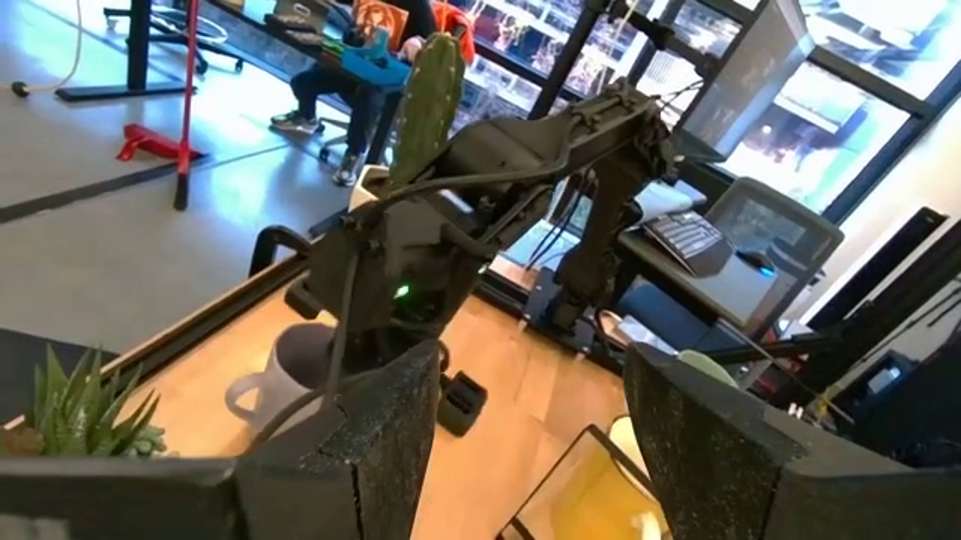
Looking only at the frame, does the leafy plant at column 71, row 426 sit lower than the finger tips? yes
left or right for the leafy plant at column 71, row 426 left
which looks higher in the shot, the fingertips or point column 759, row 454 the fingertips
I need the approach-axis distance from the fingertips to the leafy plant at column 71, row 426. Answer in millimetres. 149
